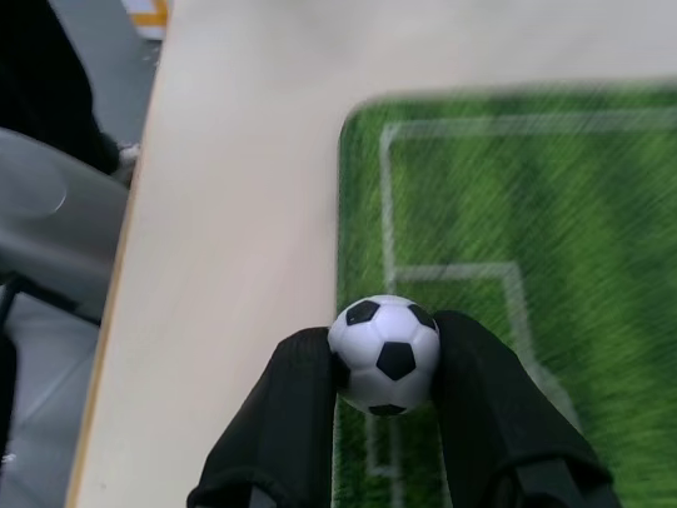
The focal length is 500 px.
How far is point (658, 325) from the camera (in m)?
0.117
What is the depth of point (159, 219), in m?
0.140
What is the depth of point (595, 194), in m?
0.132
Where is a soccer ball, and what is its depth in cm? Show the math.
Position in the image: (384, 354)
Opposite edges: (380, 297), (389, 415)
Apparent span = √((389 − 380)² + (415 − 297)²) = 118 px
Real span ≈ 2.1 cm
Depth = focal length × real span / apparent span = 500 × 2.1 / 118 = 8.9 cm
